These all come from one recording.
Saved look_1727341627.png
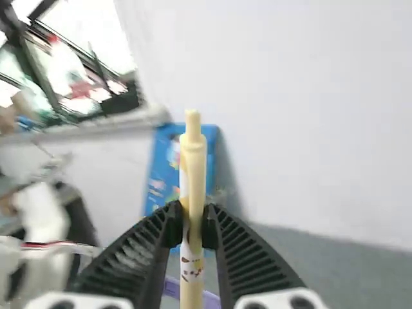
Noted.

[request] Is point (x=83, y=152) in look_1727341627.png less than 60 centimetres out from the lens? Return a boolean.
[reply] False
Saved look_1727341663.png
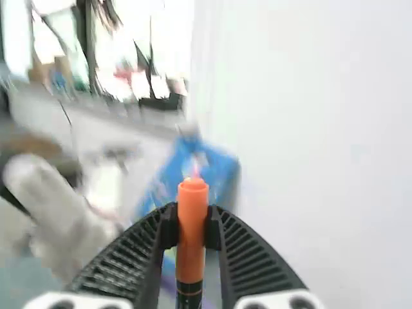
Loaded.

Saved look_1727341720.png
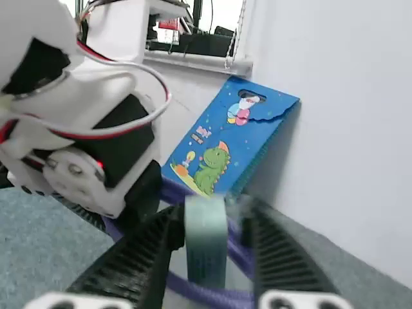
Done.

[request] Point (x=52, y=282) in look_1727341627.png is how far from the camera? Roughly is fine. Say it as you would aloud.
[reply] Seventeen centimetres
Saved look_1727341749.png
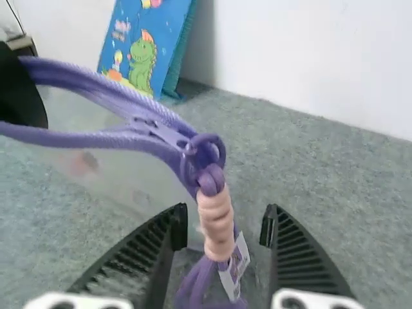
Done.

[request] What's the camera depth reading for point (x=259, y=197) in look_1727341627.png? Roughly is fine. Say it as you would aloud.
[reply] Sixty centimetres
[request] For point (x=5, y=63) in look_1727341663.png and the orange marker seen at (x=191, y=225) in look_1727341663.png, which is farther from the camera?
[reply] Point (x=5, y=63) in look_1727341663.png
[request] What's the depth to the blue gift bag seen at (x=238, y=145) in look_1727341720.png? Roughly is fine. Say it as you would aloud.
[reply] Fifty-four centimetres
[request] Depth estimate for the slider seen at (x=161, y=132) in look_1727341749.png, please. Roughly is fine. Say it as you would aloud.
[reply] Thirteen centimetres
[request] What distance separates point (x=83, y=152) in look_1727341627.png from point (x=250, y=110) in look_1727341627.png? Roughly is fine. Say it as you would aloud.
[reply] Seventy-seven centimetres
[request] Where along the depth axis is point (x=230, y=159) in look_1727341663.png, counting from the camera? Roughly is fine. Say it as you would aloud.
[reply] Sixty-five centimetres
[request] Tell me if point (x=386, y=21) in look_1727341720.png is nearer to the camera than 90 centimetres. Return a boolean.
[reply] True
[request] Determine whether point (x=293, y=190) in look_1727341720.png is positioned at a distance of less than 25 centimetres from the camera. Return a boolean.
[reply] False
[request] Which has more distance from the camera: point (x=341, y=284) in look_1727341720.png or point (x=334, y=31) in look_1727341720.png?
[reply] Point (x=334, y=31) in look_1727341720.png
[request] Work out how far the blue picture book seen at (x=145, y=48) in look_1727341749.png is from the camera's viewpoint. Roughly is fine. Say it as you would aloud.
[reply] Fifty-two centimetres
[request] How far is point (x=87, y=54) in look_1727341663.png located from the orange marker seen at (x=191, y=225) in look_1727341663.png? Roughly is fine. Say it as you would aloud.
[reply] One hundred sixty-two centimetres
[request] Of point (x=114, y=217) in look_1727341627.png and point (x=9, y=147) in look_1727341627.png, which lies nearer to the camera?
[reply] Point (x=114, y=217) in look_1727341627.png
